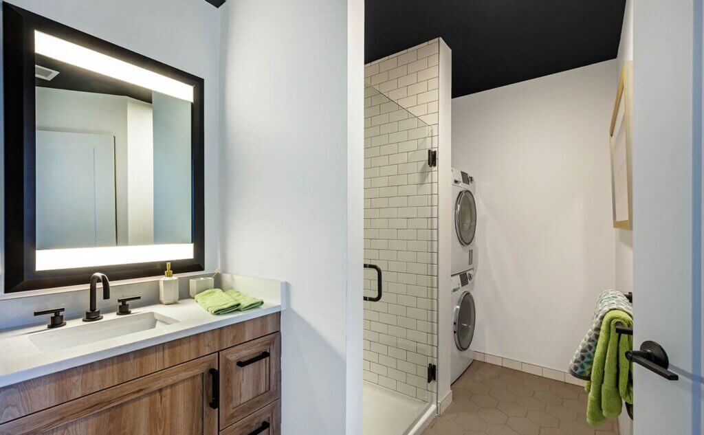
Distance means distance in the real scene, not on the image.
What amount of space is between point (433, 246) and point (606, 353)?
1232 millimetres

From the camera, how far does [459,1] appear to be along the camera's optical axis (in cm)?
193

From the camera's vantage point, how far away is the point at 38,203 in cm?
128

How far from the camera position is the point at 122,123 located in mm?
1539

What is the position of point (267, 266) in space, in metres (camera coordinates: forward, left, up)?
(1.61, 0.43, -0.25)

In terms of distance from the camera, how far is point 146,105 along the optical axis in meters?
1.62

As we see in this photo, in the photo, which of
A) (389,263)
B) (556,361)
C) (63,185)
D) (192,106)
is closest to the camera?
(63,185)

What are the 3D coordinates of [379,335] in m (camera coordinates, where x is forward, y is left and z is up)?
(2.22, -0.19, -0.82)

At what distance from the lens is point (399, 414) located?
6.80ft

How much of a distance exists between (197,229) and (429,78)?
6.08ft

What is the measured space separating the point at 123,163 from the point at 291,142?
0.81 metres

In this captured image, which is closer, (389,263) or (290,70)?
(290,70)

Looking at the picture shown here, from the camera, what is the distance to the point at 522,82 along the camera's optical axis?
3027 millimetres

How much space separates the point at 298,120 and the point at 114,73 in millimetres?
907

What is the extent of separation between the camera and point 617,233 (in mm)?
2410

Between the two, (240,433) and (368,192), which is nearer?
(240,433)

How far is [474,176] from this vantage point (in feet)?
10.7

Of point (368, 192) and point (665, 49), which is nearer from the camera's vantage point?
point (665, 49)

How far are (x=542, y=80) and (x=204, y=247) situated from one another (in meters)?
3.16

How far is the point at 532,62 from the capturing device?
266cm

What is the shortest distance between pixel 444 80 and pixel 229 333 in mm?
2115

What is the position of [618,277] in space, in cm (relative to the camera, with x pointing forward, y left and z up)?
(229, -192, -43)

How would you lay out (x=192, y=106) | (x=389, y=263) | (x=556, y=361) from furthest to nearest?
(x=556, y=361)
(x=389, y=263)
(x=192, y=106)
